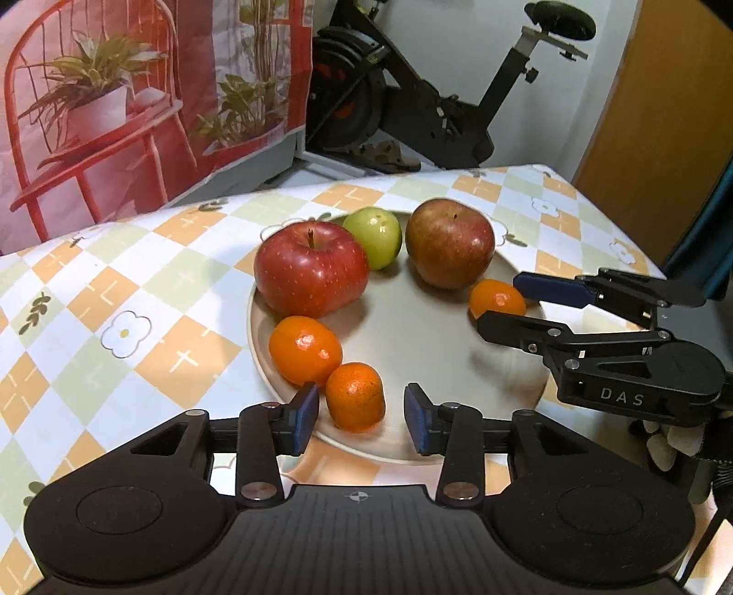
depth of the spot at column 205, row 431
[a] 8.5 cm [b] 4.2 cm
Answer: [a]
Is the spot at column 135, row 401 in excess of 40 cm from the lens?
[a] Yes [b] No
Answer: [b]
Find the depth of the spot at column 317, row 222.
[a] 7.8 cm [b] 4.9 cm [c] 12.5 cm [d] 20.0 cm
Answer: [d]
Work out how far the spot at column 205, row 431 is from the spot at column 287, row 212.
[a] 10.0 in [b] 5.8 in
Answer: [a]
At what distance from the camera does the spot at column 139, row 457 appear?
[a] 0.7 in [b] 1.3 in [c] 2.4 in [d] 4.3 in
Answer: [c]
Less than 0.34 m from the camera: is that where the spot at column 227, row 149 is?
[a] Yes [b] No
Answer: [b]
